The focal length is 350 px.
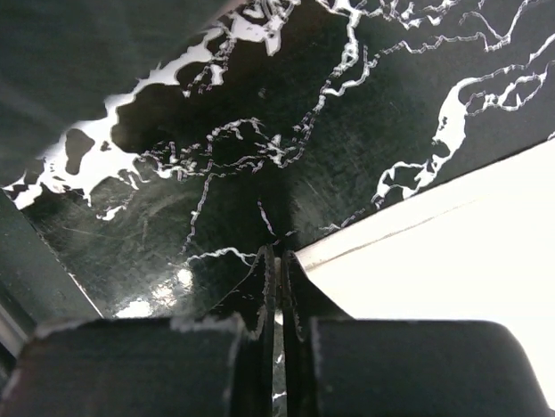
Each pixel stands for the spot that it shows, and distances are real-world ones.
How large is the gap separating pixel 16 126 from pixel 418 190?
0.542 ft

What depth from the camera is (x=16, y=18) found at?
123mm

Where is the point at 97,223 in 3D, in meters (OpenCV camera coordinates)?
(-0.073, 0.006, 0.142)

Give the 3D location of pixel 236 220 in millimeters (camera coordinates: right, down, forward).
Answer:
(-17, 5, 149)

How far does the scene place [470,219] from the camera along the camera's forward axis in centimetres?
16.3

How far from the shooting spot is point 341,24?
144mm

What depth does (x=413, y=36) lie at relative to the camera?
0.489ft

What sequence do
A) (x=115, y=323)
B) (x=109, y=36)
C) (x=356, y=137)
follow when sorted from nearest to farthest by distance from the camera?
(x=115, y=323) → (x=109, y=36) → (x=356, y=137)

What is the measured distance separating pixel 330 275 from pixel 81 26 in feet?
0.456

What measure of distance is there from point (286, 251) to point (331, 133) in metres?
0.054

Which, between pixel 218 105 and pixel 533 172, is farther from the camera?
pixel 533 172

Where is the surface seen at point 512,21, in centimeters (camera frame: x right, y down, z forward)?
(10.5, -8.4, 15.4)

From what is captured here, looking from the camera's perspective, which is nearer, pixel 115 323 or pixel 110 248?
pixel 115 323

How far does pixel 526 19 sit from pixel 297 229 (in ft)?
0.459

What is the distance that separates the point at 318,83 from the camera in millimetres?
146

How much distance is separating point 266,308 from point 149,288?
0.261 feet

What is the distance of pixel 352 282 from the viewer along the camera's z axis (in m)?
0.159

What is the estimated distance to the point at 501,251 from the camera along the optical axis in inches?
6.59

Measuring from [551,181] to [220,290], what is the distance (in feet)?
0.546

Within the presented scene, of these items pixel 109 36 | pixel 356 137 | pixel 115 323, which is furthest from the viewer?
pixel 356 137

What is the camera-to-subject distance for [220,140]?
0.473 ft

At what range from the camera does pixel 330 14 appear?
143 mm

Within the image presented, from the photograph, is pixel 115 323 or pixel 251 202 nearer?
pixel 115 323
